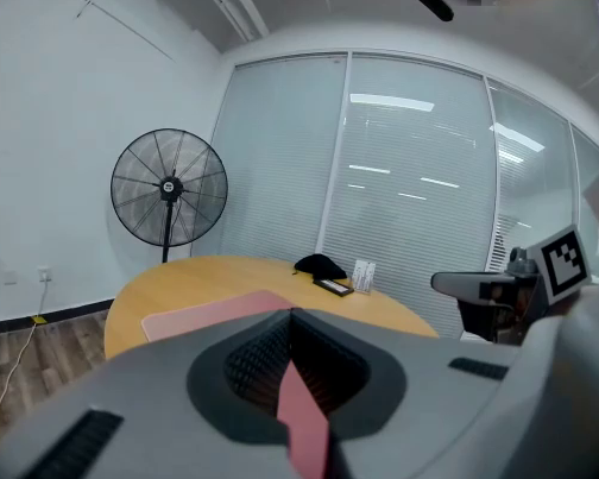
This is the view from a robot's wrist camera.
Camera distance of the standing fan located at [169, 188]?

0.931 metres, roughly.

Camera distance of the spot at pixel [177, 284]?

0.446 metres, roughly.

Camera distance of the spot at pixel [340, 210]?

1.053 metres, roughly.

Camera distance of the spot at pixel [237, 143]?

1.207 metres, roughly.

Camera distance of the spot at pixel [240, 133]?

1.196 metres, roughly.

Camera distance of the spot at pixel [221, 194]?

1.119 metres, roughly.

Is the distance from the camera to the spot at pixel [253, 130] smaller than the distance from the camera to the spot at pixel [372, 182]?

No

